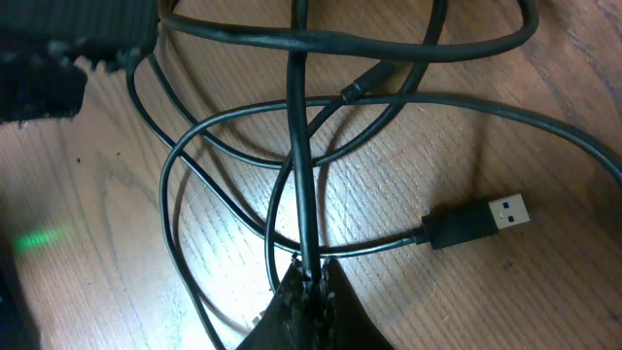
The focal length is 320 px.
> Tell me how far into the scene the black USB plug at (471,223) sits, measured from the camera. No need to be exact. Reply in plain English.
Estimated at 0.13 m.
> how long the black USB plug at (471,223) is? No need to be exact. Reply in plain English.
Somewhere around 0.04 m.
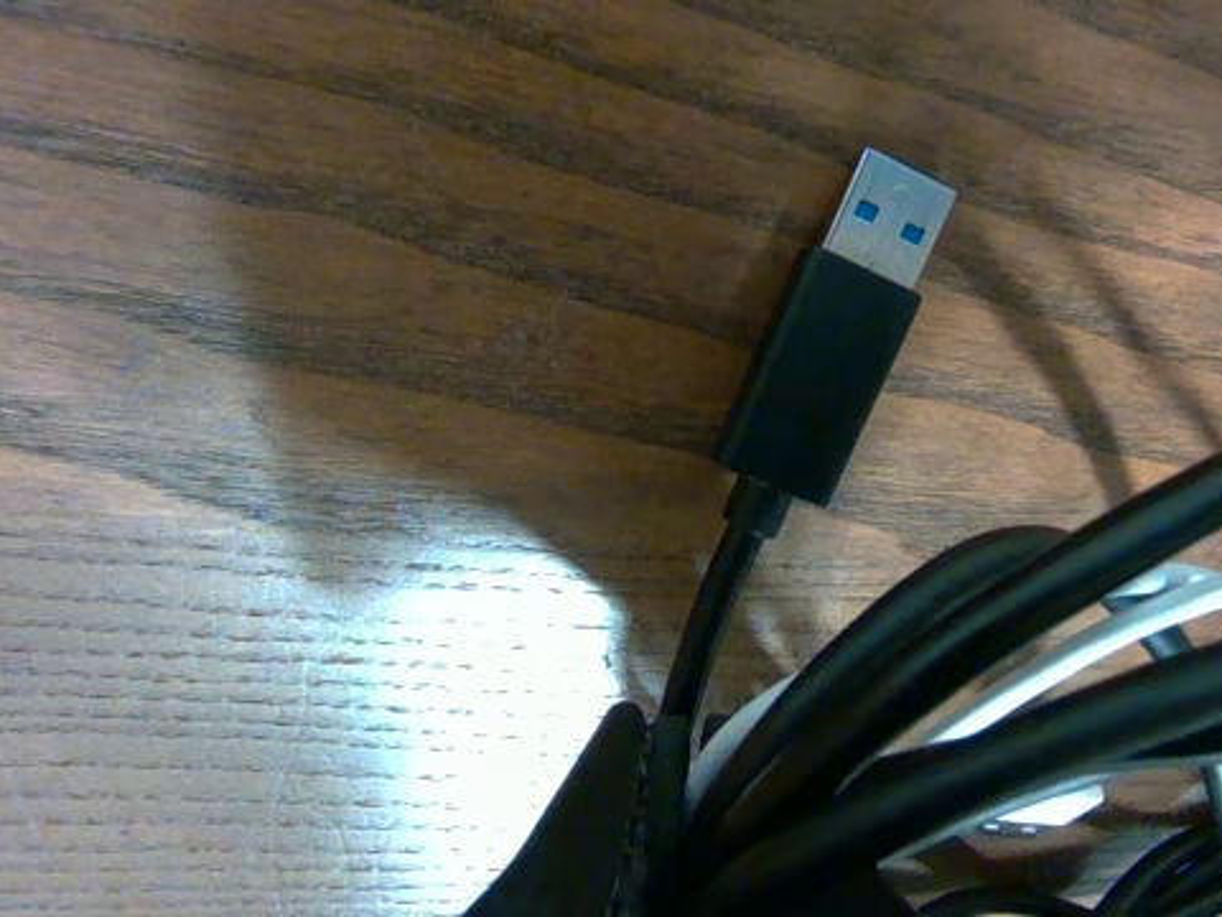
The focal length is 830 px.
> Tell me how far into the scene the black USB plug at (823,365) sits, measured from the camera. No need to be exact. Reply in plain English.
Estimated at 0.10 m.
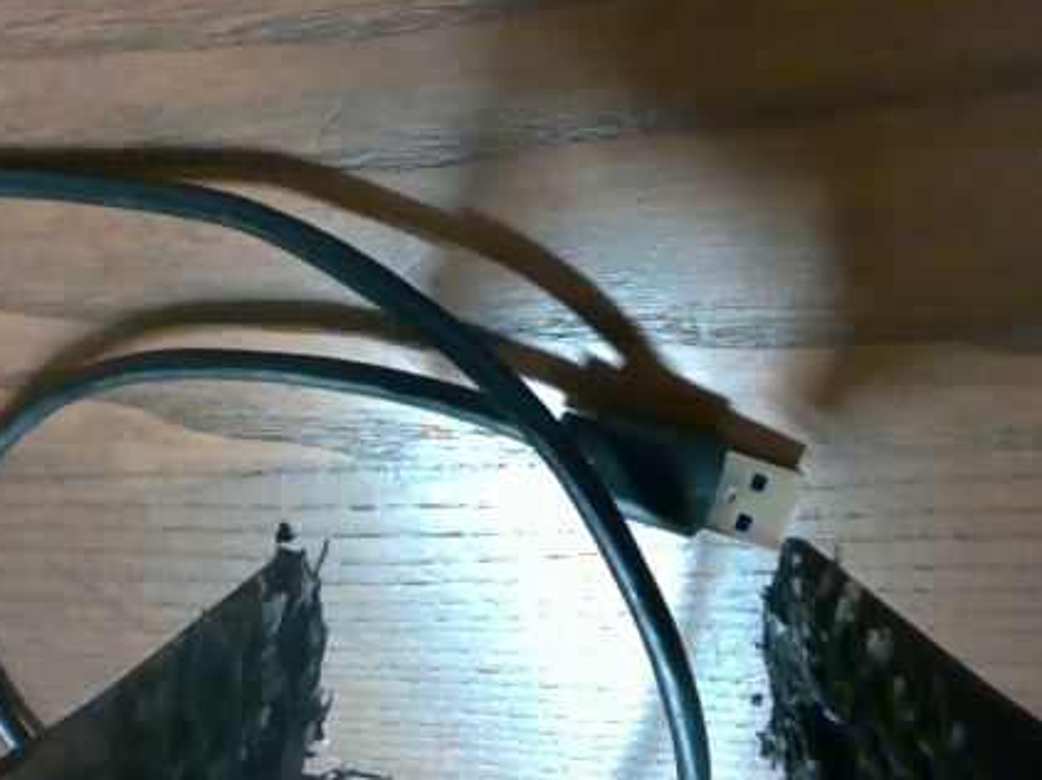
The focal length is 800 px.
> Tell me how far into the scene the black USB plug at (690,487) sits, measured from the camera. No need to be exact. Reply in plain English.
Estimated at 0.11 m.
